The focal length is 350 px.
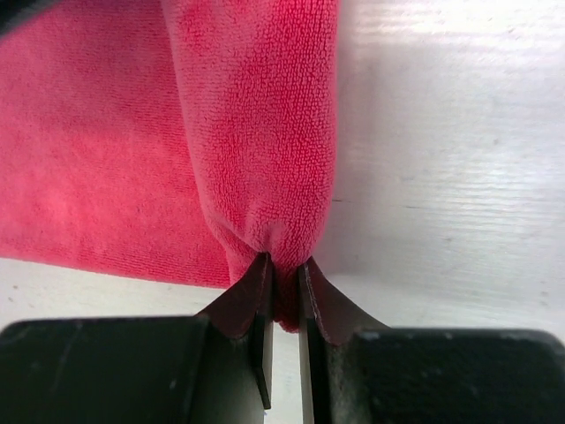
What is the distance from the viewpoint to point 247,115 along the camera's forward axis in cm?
11.7

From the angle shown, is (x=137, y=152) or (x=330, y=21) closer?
(x=330, y=21)

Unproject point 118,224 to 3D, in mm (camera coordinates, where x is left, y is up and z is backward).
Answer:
(84, -4, -169)

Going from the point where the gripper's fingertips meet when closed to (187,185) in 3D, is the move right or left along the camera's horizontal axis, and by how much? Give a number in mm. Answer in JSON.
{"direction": "left", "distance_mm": 44}

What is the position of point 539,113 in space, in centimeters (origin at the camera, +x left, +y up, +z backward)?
(-8.8, 3.7, -12.0)

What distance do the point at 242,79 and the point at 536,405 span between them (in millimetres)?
111

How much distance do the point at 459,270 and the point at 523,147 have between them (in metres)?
0.06

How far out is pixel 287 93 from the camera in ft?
0.36

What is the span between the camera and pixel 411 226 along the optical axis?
0.485 feet

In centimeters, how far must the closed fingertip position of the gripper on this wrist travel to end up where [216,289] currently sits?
5.9

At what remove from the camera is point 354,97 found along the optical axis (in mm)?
135

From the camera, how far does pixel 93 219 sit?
0.564 ft

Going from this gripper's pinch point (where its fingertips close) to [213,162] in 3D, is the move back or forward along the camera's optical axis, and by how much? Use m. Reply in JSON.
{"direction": "back", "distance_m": 0.023}

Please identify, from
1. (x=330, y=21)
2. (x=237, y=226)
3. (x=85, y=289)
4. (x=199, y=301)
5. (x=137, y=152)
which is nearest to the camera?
(x=330, y=21)

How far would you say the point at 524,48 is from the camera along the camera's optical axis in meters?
0.12

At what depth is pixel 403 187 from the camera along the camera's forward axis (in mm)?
143

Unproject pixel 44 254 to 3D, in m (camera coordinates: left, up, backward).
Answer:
(0.135, -0.020, -0.189)

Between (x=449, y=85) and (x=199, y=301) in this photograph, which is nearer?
(x=449, y=85)

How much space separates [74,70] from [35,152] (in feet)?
0.16

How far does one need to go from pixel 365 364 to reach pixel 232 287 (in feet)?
0.23

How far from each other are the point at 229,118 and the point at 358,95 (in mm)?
51

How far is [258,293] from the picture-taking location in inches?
3.78

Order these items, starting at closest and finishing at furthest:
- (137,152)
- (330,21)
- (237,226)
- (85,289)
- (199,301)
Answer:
(330,21) < (237,226) < (137,152) < (199,301) < (85,289)

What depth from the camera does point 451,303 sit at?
15.6 cm

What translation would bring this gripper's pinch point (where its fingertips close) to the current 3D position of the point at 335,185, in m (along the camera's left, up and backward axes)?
(-0.021, 0.032, -0.001)

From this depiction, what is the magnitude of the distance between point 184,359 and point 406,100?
124 mm

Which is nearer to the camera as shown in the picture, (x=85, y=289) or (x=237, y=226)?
(x=237, y=226)
